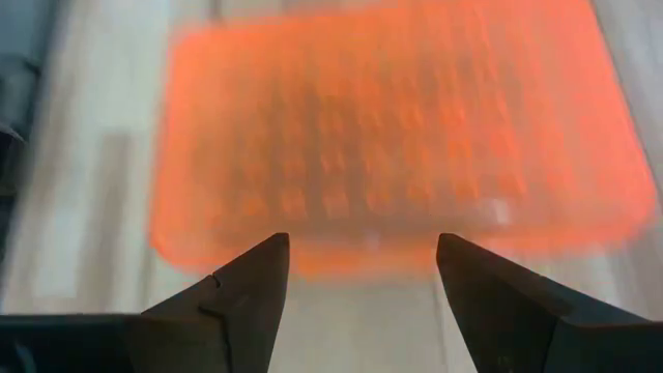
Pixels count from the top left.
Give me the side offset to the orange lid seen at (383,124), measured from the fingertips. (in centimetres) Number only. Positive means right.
+2.0
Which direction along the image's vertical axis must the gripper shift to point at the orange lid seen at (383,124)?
up
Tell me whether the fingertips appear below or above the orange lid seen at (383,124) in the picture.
below
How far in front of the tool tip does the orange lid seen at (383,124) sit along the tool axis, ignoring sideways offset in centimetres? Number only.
10.7
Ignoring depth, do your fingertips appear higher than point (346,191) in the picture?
no
